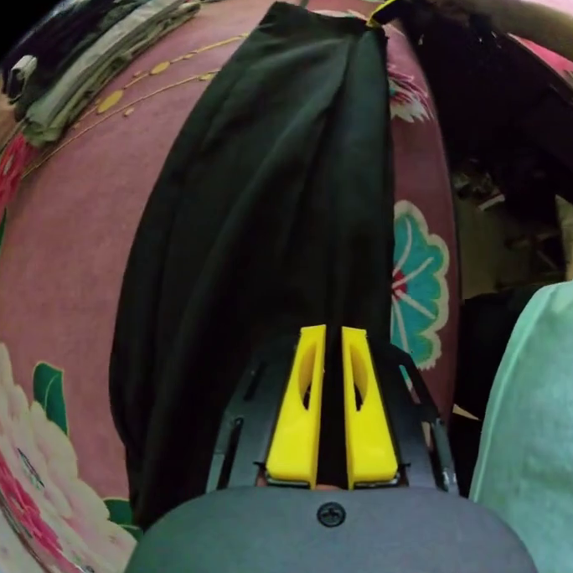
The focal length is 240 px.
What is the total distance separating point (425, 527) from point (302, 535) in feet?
0.09

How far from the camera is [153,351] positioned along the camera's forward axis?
185 millimetres

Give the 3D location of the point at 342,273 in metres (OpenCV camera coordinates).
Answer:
(0.044, -0.011, 0.188)

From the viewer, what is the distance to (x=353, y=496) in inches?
1.53

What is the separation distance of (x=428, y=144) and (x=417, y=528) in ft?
1.05

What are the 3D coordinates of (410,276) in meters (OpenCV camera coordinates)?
(0.111, -0.012, 0.195)

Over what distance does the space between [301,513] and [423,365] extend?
0.637ft

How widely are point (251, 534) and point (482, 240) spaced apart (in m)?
1.32

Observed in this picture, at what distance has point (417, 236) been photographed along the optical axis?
0.658 ft

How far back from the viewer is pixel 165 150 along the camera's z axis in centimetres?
22.2

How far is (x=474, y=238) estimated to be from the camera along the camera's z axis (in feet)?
2.95

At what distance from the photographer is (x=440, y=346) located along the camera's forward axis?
187mm

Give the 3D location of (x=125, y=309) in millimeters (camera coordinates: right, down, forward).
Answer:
(-148, 14, 193)

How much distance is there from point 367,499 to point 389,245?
0.639 feet

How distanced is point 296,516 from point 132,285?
22.0 cm

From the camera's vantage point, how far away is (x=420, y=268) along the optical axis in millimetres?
197

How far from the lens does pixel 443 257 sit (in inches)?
7.84

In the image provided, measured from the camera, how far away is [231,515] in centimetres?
3.8
